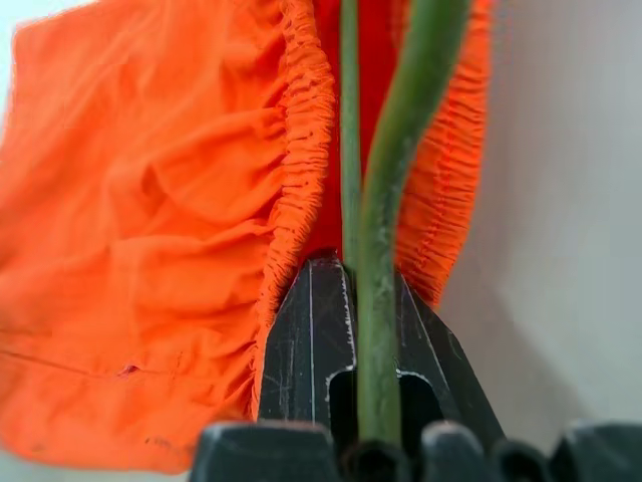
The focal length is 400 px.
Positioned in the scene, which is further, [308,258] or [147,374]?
[147,374]

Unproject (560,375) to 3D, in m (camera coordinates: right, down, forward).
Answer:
(0.060, 0.033, 0.096)

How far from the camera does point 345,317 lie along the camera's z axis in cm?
6.4

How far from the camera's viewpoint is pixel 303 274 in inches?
2.87

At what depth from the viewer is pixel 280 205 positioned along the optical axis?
91 millimetres

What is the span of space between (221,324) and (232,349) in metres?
0.01

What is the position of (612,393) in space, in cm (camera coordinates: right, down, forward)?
(7.0, 3.6, 9.1)

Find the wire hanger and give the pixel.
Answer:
(386, 251)

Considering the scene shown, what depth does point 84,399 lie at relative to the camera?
6.42 inches

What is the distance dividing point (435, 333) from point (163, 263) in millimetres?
104

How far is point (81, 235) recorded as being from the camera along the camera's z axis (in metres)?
0.18

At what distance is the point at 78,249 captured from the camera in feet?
0.58

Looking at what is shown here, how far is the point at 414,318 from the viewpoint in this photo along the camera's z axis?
6.6 cm

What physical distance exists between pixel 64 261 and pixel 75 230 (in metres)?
0.01

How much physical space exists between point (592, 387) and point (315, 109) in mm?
92

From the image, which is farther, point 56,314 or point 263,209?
point 56,314

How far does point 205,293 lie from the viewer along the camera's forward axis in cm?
12.4

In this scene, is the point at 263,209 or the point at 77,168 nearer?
the point at 263,209
